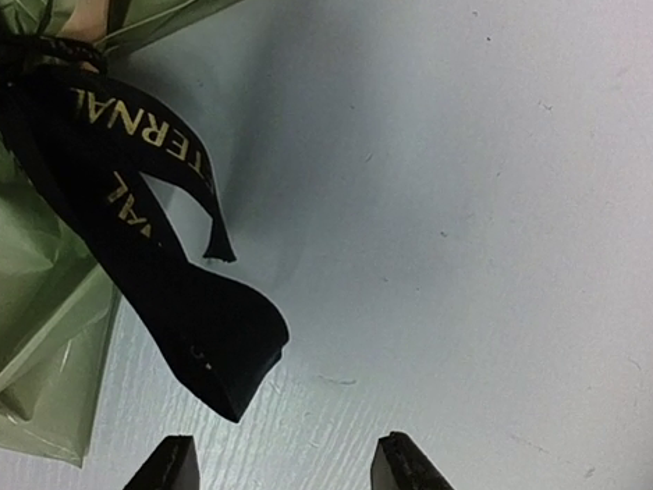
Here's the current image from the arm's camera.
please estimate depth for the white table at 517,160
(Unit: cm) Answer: 20 cm or so.
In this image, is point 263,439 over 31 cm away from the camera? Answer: No.
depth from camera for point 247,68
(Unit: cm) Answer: I'd say 19 cm.
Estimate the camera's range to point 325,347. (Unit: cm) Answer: The camera is 20 cm from point 325,347.
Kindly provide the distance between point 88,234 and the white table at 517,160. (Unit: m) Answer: It's about 0.17 m.
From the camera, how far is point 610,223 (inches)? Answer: 8 in from the camera.
